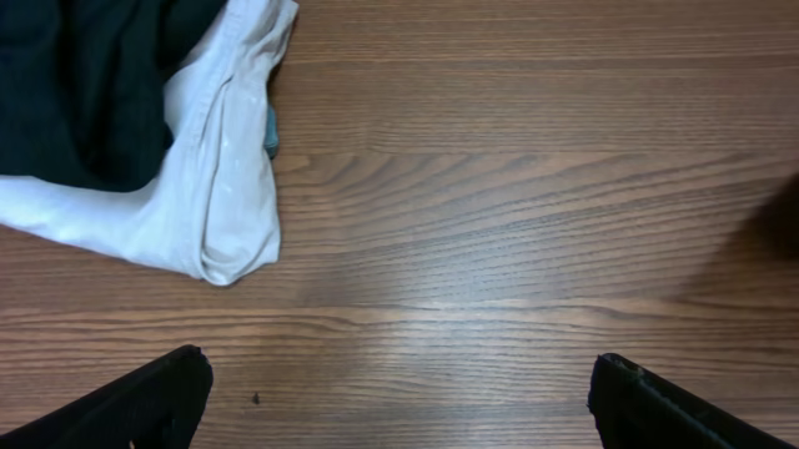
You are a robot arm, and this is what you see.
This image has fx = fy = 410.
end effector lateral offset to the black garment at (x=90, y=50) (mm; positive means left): 171
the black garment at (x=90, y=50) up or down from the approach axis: up
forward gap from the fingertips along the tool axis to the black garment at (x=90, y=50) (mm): 171
